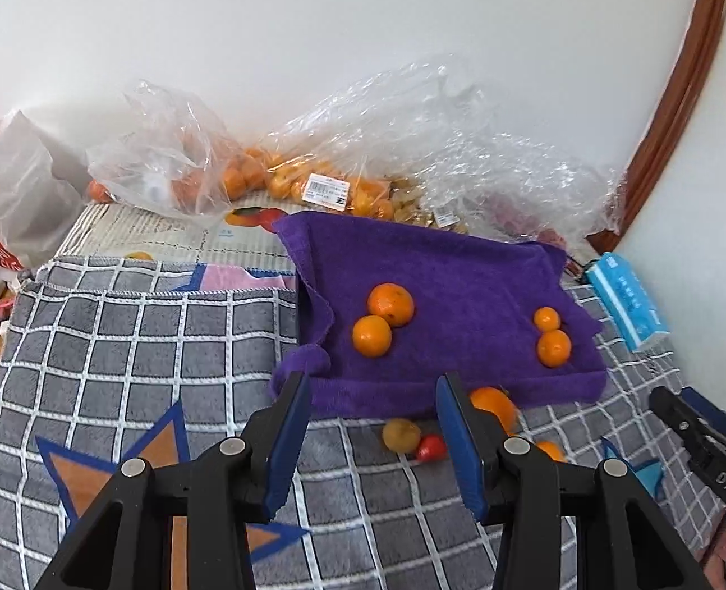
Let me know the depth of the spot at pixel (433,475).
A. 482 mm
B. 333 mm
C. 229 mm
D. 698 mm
C
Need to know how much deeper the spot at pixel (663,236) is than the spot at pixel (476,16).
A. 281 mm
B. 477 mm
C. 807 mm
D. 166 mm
D
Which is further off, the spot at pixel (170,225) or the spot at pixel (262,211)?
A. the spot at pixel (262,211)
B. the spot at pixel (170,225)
A
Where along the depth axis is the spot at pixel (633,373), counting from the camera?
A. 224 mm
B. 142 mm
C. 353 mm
C
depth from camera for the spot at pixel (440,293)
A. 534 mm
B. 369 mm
B
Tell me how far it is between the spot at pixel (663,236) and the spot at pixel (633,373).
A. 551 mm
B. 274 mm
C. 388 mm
C
